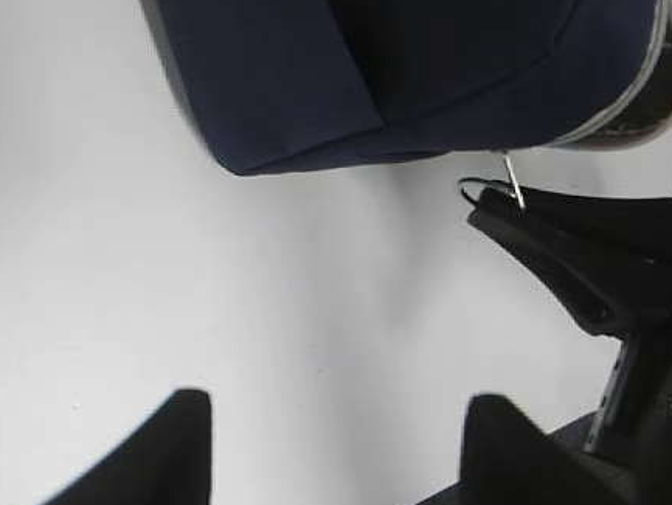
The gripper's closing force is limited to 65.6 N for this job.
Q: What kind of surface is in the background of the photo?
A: It is a plain, smooth, white or pale grey surface.
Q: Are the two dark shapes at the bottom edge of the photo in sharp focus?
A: No, they look blurry and out of focus.
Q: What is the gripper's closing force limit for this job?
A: The closing force limit is 65.6 N.
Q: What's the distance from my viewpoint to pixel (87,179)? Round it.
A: 33 cm
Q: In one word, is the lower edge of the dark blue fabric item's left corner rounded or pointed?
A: Rounded
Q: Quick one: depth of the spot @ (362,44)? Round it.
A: 23 cm
